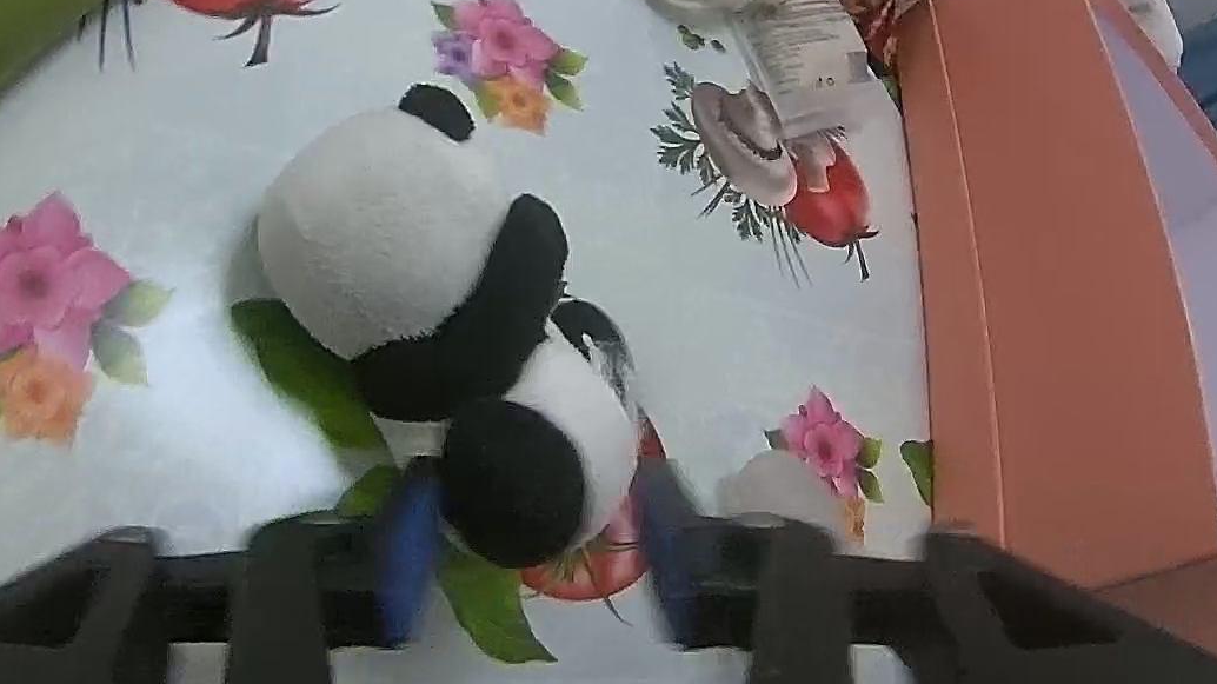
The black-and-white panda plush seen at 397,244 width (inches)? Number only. 2.1
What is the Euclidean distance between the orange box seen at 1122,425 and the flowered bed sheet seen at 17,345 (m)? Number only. 0.339
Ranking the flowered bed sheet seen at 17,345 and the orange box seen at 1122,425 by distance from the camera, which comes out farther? orange box
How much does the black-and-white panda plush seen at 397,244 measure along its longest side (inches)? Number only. 3.9
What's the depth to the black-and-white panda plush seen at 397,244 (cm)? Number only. 17.7
